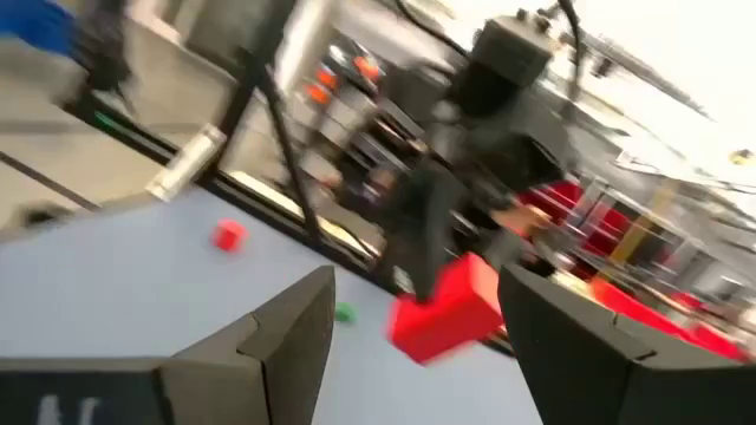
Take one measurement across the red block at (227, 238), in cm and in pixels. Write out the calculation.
Actual size ≈ 3.9 cm
Edges: (223, 250), (234, 222)
Size in pixels = √((234 − 223)² + (250 − 222)²) = 30 px
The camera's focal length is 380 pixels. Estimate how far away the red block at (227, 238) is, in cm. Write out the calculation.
Distance = focal length × actual size / size in pixels = 380 × 3.9 / 30 = 49.4 cm
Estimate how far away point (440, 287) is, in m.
0.21
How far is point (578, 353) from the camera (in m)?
0.07
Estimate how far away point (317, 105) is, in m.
2.44
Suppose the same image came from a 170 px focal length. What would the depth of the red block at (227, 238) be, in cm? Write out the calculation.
Distance = focal length × actual size / size in pixels = 170 × 3.9 / 30 = 22.1 cm
